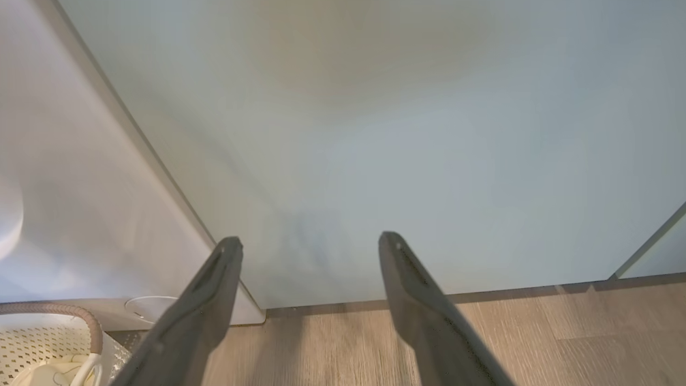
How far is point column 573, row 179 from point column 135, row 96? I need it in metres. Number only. 0.31
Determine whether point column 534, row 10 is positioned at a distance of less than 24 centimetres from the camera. yep
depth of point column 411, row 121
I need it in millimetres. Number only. 209
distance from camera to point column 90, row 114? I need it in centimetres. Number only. 18
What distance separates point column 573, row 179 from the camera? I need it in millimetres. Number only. 264
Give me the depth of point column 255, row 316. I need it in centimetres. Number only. 43
